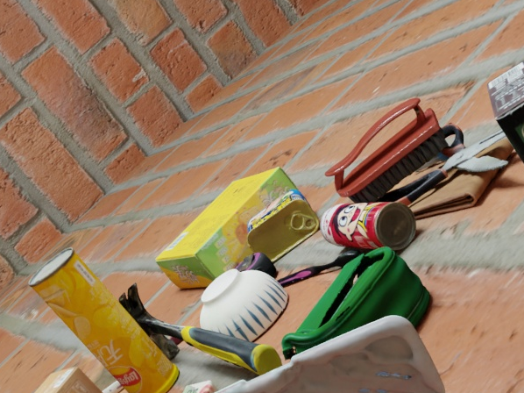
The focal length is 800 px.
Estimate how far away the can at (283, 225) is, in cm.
115.4
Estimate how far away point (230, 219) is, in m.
1.249
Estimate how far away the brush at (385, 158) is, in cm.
96.2
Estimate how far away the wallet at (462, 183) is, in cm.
91.7
